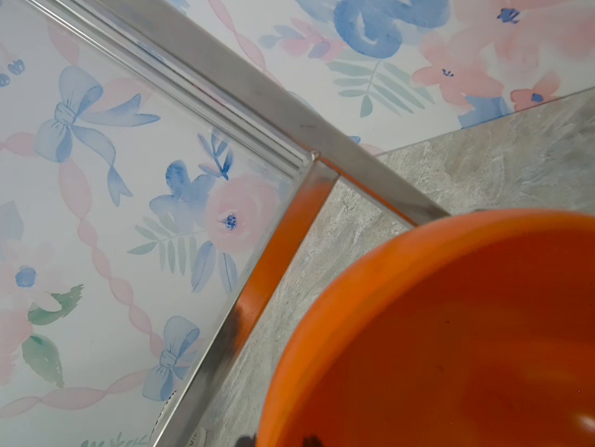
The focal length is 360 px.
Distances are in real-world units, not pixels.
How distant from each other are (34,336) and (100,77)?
0.396 m

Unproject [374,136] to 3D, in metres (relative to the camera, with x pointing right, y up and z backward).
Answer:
(0.093, 0.098, -0.462)

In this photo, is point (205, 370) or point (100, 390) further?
point (100, 390)

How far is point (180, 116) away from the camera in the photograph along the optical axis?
62.7 centimetres

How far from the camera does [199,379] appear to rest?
0.147 metres

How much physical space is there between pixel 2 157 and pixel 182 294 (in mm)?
332

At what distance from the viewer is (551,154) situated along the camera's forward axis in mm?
238

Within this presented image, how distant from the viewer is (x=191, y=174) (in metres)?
0.634

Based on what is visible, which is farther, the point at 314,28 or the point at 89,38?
the point at 89,38

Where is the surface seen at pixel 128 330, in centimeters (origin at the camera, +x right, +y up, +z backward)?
(-28.7, -17.0, -58.9)

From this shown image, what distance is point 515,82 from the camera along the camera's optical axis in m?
0.288

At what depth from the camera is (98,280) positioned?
0.572 metres

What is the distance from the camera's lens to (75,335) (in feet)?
1.829

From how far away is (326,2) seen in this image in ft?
1.040

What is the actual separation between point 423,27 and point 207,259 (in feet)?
1.575

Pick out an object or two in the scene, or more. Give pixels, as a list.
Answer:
- orange bowl (477, 375)

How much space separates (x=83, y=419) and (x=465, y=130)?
666 mm

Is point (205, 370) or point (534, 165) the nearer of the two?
point (205, 370)
